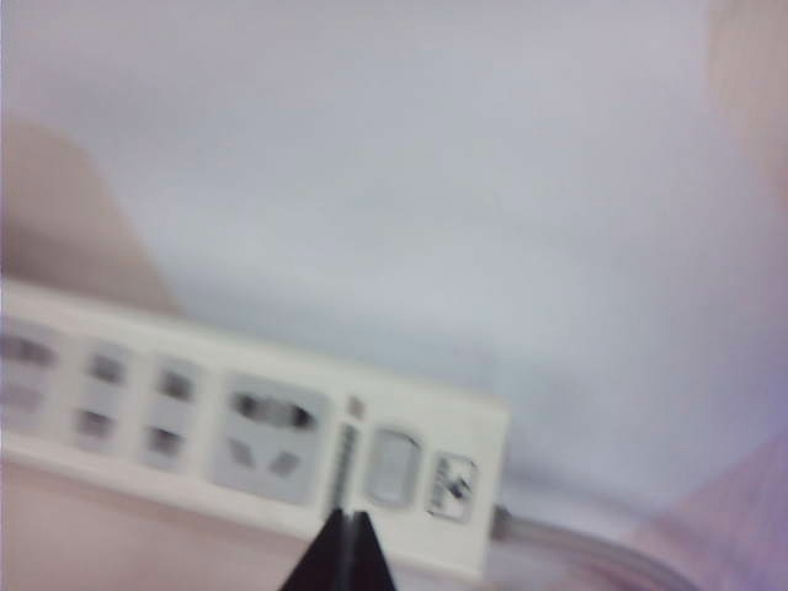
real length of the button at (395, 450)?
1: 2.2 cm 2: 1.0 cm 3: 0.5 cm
1
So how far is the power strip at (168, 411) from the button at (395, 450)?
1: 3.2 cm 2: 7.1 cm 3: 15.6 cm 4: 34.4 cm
2
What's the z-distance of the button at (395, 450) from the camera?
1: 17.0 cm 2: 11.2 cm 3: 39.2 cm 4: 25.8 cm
1
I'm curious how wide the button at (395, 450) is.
1.4 cm
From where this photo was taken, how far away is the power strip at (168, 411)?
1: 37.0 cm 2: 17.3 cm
2
